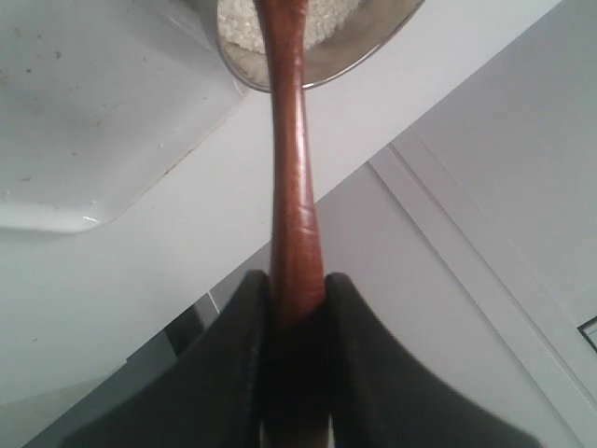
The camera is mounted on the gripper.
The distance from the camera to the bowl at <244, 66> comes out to 0.231 meters.
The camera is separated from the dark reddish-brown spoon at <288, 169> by 0.106 meters.
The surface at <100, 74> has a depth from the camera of 0.248 meters.
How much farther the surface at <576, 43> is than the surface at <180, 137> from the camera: 0.476 meters.
